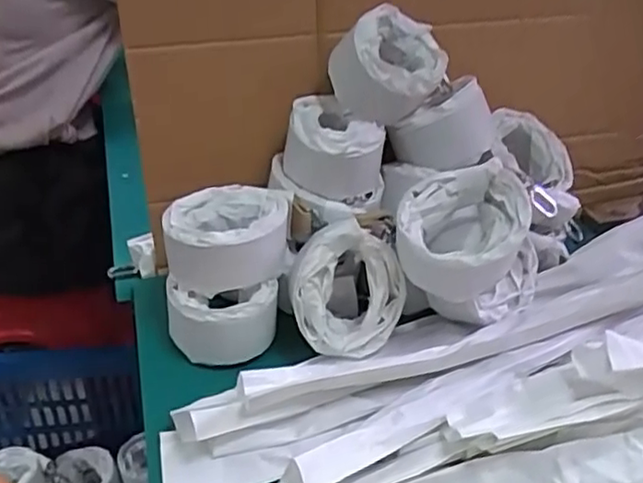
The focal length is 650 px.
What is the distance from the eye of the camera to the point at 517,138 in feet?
2.037

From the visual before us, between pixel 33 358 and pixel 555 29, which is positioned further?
pixel 33 358

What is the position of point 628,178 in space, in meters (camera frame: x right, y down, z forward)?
(0.354, -0.073, 0.752)

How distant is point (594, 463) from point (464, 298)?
0.142m

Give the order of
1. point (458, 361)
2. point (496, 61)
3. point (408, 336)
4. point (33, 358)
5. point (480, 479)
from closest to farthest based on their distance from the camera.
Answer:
point (480, 479), point (458, 361), point (408, 336), point (496, 61), point (33, 358)

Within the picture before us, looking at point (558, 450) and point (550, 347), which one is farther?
point (550, 347)

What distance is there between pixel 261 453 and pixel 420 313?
201mm

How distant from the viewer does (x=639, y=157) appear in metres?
0.748

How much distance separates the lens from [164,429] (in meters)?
0.460

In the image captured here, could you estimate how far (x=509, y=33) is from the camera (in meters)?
0.645

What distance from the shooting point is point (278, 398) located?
0.431 m

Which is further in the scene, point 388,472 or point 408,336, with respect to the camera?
point 408,336

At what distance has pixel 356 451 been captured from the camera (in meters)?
0.389

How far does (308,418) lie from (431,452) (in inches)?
3.53

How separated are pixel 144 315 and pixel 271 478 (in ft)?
0.743

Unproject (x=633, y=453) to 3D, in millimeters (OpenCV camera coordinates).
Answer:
(189, 129, 396)

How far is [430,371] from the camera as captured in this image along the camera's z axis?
472 millimetres

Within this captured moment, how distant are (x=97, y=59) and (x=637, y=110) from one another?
643 millimetres

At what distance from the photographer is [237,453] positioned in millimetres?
440

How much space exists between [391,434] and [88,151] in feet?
2.277

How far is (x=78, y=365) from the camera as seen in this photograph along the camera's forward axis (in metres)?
0.934

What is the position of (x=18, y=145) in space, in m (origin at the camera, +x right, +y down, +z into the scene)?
(-0.404, -0.129, 0.873)

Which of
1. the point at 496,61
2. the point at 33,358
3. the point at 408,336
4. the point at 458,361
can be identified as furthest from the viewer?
the point at 33,358
